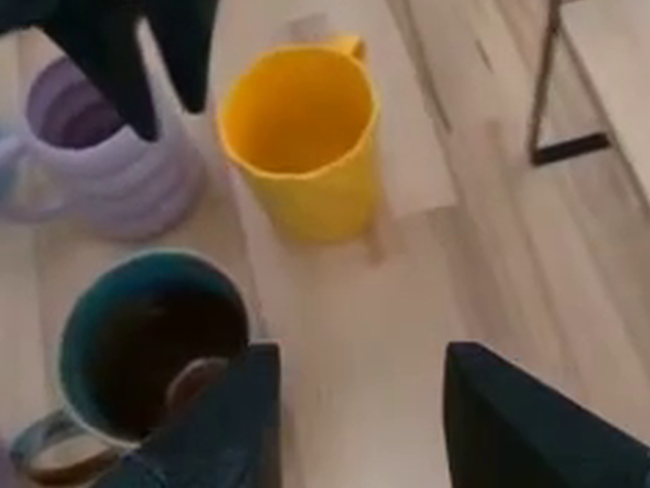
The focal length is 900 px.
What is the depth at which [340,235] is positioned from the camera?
54.7 cm

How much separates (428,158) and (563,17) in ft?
0.531

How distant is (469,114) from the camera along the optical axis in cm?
58.3

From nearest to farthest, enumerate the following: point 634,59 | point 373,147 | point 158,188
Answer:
1. point 634,59
2. point 373,147
3. point 158,188

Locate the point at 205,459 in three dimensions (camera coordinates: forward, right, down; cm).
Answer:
(7.4, -1.0, 1.8)

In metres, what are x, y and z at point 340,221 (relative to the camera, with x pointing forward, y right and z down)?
(0.531, 0.008, -0.013)

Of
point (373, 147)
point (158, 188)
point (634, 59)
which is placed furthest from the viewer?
point (158, 188)

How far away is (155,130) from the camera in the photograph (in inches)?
15.56

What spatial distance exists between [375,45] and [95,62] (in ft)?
0.961

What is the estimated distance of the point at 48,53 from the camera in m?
0.658

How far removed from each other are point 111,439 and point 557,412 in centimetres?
34.8

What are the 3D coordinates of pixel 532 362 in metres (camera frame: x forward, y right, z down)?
(0.507, 0.116, 0.066)

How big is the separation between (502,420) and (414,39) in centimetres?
55.6

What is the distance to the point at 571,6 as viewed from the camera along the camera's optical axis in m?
0.429

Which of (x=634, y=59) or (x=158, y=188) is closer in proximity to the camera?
(x=634, y=59)

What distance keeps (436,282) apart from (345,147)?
98 millimetres

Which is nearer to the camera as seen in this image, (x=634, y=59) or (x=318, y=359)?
(x=634, y=59)

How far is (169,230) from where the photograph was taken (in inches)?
22.67

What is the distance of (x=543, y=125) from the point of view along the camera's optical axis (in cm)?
57.2

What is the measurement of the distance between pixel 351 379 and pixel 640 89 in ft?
0.735

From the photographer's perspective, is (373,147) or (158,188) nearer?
(373,147)

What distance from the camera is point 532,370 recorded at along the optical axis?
50.5cm

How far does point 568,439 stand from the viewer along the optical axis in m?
0.080
